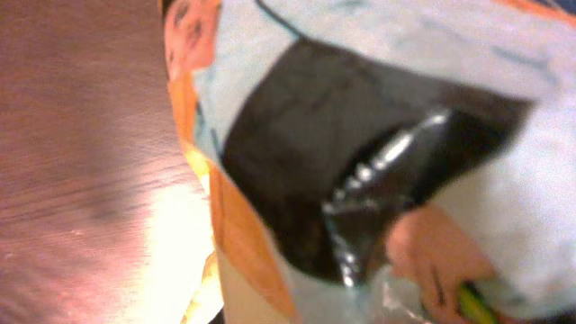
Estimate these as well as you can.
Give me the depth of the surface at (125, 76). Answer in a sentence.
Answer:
Seen from the camera, the surface at (125, 76) lies at a depth of 0.158 m.
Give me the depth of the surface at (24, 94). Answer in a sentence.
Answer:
Seen from the camera, the surface at (24, 94) lies at a depth of 0.166 m.
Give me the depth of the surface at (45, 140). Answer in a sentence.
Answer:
Seen from the camera, the surface at (45, 140) lies at a depth of 0.179 m.
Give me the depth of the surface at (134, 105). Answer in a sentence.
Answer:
Seen from the camera, the surface at (134, 105) lies at a depth of 0.165 m.
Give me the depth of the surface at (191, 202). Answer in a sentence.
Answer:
Seen from the camera, the surface at (191, 202) lies at a depth of 0.193 m.
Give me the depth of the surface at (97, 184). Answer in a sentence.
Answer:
Seen from the camera, the surface at (97, 184) lies at a depth of 0.191 m.
